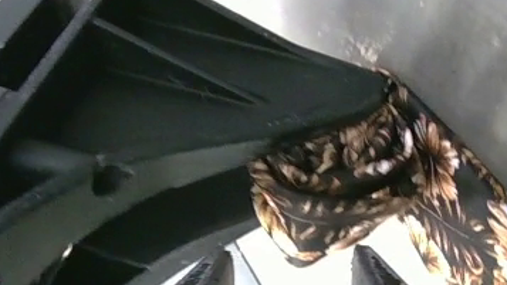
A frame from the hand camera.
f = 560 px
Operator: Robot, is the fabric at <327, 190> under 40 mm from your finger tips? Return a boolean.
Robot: True
